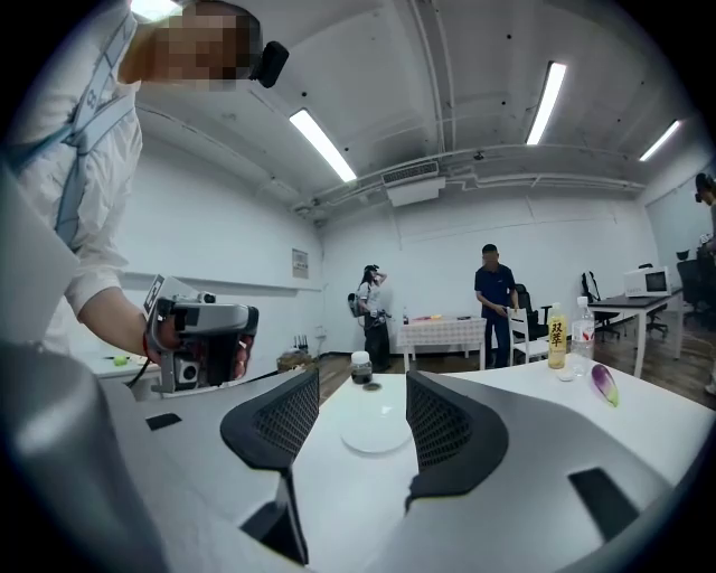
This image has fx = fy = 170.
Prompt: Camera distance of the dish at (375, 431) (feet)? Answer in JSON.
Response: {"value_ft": 1.0}

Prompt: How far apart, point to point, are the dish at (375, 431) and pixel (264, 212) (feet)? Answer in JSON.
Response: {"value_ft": 9.7}

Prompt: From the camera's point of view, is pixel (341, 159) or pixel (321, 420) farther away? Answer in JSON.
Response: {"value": "pixel (341, 159)"}

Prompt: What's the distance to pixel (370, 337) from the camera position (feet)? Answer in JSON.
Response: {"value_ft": 7.9}

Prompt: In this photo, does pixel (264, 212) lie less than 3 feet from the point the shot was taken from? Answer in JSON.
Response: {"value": false}

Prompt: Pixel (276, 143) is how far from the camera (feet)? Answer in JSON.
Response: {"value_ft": 5.6}

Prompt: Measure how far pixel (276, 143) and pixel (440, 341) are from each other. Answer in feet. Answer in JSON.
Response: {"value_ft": 10.6}

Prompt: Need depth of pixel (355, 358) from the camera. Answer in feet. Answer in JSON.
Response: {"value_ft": 1.8}

